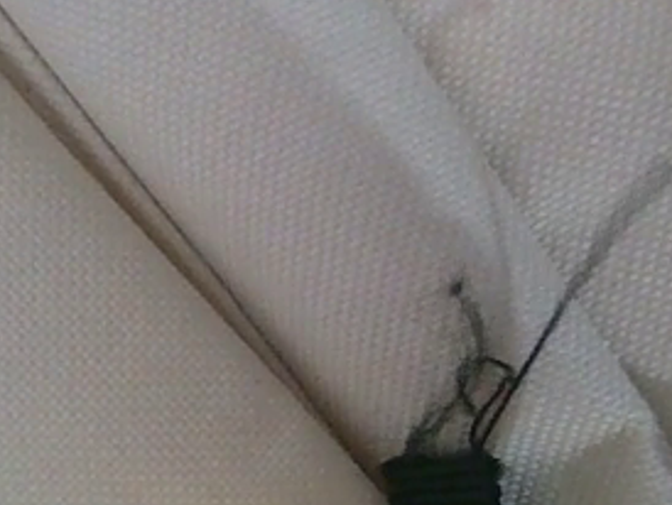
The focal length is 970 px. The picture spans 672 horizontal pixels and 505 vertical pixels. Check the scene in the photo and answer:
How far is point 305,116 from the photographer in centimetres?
8.4

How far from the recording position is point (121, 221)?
0.301ft

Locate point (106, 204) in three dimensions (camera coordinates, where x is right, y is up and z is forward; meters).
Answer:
(-0.021, 0.004, 0.092)

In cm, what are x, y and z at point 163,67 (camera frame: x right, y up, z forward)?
(-1.5, 1.6, 8.7)

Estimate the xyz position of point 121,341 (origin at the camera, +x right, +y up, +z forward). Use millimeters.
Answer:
(-20, -8, 91)

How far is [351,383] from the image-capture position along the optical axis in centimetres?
8.9

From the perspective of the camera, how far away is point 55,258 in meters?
0.091

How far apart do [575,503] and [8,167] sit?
0.195 feet

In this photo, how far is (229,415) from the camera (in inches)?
3.56

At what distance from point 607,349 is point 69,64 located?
5.4 cm

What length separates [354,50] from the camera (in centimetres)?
8.2

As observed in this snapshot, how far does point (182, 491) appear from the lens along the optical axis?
91mm

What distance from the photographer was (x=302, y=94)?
8.3 centimetres

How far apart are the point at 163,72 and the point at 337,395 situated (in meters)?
0.033

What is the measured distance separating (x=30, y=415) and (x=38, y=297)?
0.012 metres

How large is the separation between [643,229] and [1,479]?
0.066 m

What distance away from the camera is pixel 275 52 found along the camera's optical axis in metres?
0.083
